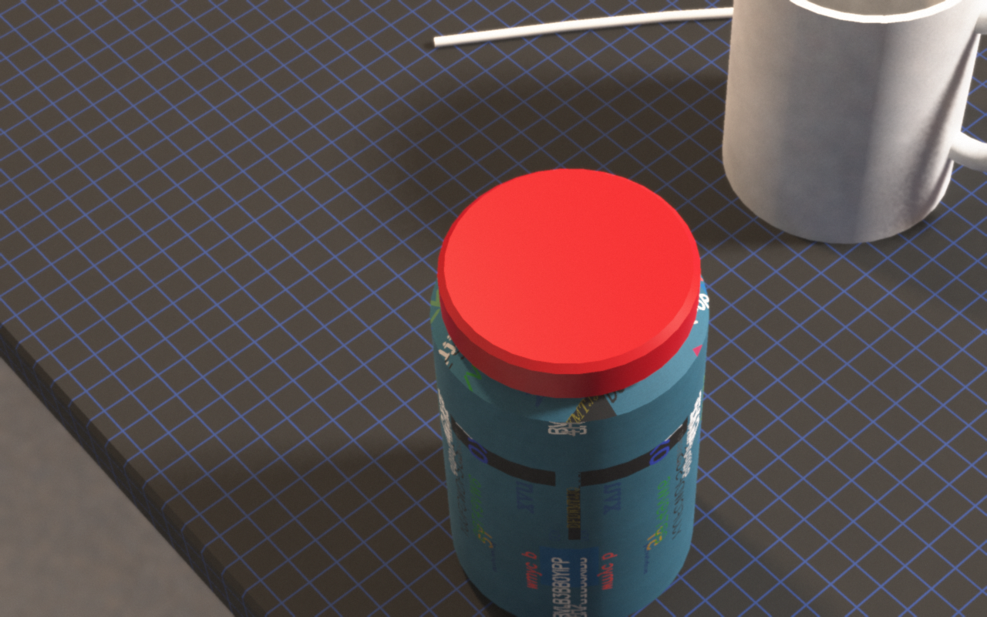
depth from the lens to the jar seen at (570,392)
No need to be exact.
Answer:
55 cm.
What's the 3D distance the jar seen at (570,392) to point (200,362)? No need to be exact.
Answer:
21 cm.
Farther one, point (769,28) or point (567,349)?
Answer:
Point (769,28).
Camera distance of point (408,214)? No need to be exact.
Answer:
76 cm.
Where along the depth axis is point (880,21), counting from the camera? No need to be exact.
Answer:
65 cm.
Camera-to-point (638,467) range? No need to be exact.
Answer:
58 cm.
